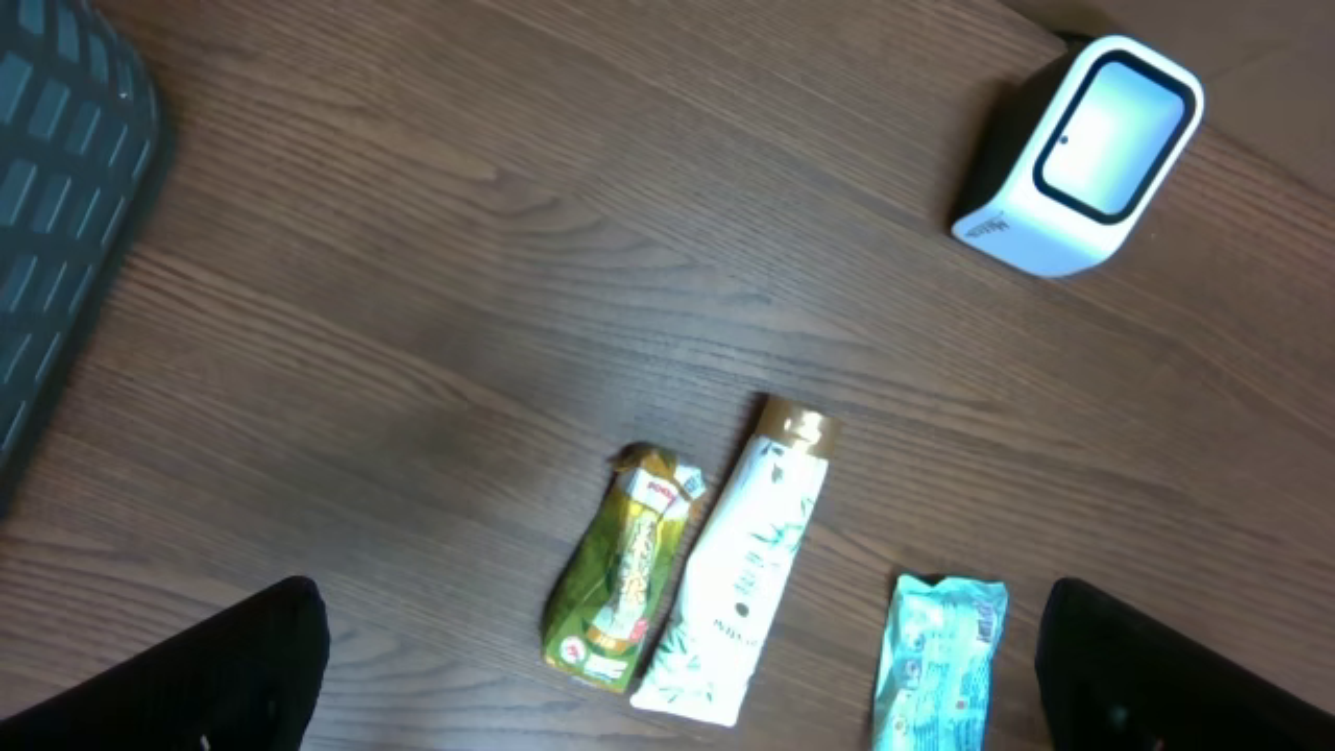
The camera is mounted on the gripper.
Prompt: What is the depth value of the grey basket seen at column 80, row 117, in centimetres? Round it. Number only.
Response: 29

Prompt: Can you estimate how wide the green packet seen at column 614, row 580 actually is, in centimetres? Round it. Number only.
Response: 6

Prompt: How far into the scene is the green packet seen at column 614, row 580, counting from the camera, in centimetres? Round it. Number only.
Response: 38

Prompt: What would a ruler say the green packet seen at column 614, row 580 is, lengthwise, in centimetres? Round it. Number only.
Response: 14

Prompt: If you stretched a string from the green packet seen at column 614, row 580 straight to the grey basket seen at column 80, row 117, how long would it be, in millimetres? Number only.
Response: 331

